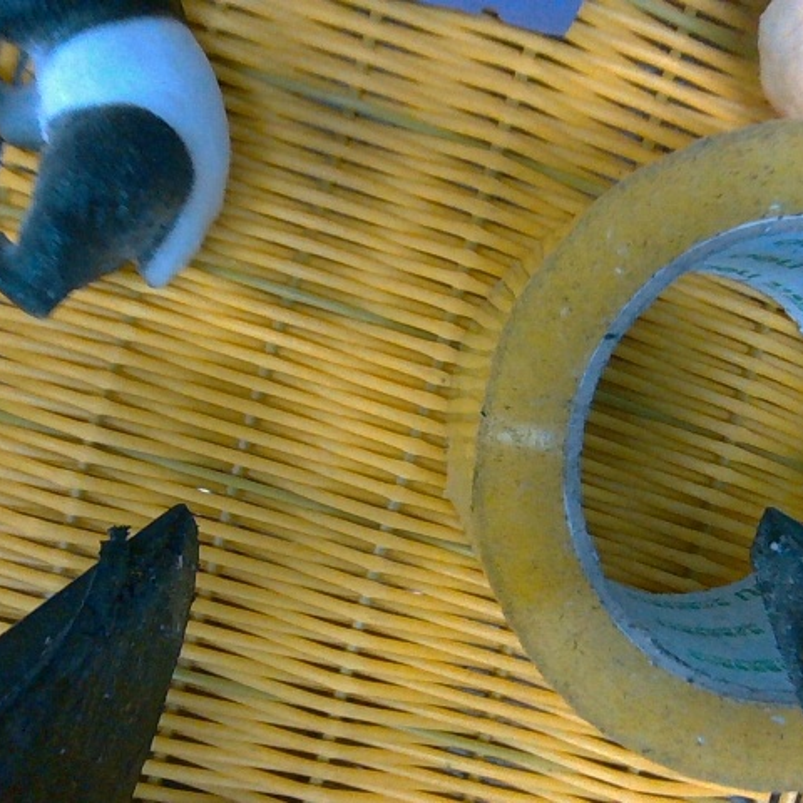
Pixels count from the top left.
When passing the grey-and-white clip @ (109, 149) over to the tape @ (542, 502), does the object travel rightward in the photo?
a: yes
b: no
a
Annotating this image, I draw a line starting at the gripper and ending at the grey-and-white clip @ (109, 149). Does it head right or left?
a: right
b: left
b
Reading the photo right to left like a line of Arabic text, do you come to the tape @ (542, 502) before or after the photo's centre?
a: after
b: before
b
